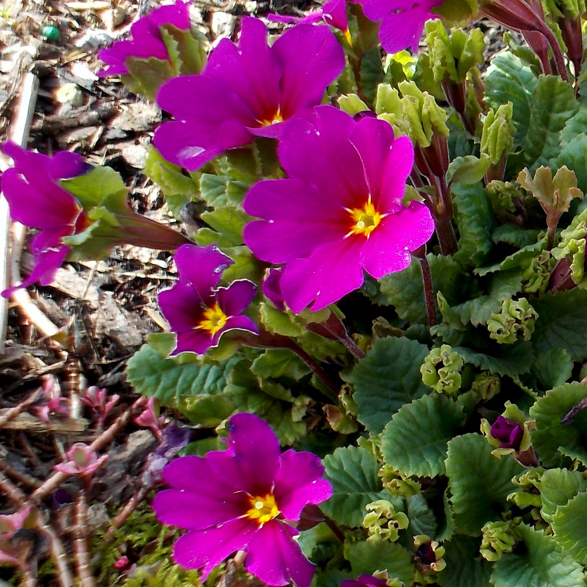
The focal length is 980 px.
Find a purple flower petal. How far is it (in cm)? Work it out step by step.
Location: (249, 69)
Edges: (241, 21), (269, 118)
Apparent size = √((269 - 241)² + (118 - 21)²) = 101 px
True size ≈ 1.9 cm
Depth = focal length · true size / apparent size = 980 · 1.9 / 101 = 18.4 cm
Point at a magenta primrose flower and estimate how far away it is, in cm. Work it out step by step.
Location: (337, 207)
Edges: (294, 312), (372, 118)
Apparent size = √((372 - 294)² + (312 - 118)²) = 209 px
True size ≈ 3.5 cm
Depth = focal length · true size / apparent size = 980 · 3.5 / 209 = 16.4 cm
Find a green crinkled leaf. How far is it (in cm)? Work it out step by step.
Location: (181, 383)
Edges: (127, 364), (233, 407)
Apparent size = √((233 - 127)² + (407 - 364)²) = 114 px
True size ≈ 2.6 cm
Depth = focal length · true size / apparent size = 980 · 2.6 / 114 = 22.4 cm
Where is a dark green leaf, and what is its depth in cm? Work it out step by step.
Location: (387, 380)
Edges: (362, 422), (410, 340)
Apparent size = √((410 - 362)² + (422 - 340)²) = 95 px
True size ≈ 2.0 cm
Depth = focal length · true size / apparent size = 980 · 2.0 / 95 = 20.6 cm
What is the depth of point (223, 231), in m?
0.22
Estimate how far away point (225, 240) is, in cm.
21.6
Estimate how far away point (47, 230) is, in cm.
18.8
